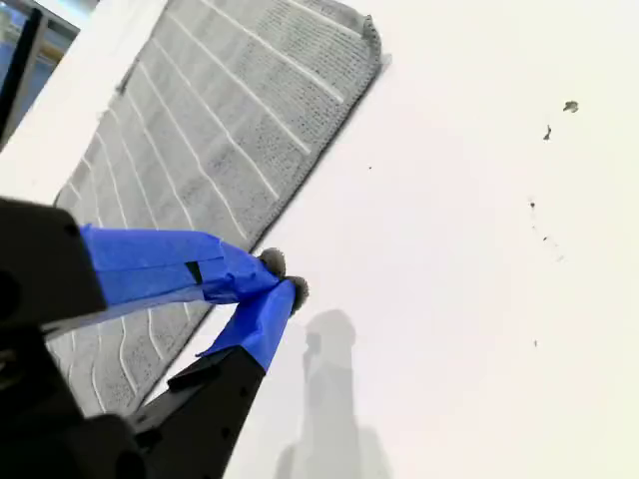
Let me know the depth of the point at (357, 437). [cm] Write numbers in words.
Answer:
fourteen centimetres
How much more distant from the viewpoint is the point at (118, 181) than the point at (287, 161)? [cm] Write numbers in words.
Answer:
fifteen centimetres
the depth at the point at (376, 401)? [cm] Write numbers in words.
Answer:
fourteen centimetres
How much distance separates the camera from the point at (296, 238)? [cm] Write numbers in words.
Answer:
eighteen centimetres
Distance from the point at (287, 161) to the point at (456, 62)? [cm] Write numbers in words.
Answer:
eight centimetres
camera to the point at (456, 62) distance pls
[cm] Write numbers in words.
Answer:
sixteen centimetres
Q: distance between the point at (118, 181) and the point at (357, 437)? [cm] Write numbers in words.
Answer:
twenty-nine centimetres
